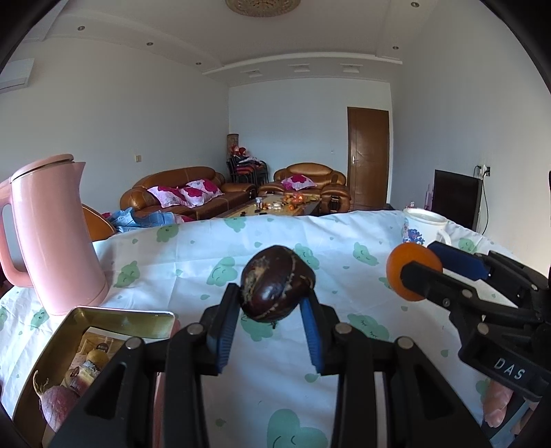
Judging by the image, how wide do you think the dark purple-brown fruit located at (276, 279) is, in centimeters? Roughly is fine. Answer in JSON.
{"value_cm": 4}
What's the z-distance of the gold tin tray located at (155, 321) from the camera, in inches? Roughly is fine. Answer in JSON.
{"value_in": 7}
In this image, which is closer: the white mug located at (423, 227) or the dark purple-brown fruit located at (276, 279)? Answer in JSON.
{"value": "dark purple-brown fruit"}
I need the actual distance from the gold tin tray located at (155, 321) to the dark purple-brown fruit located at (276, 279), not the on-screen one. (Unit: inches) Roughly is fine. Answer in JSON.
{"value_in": 6}
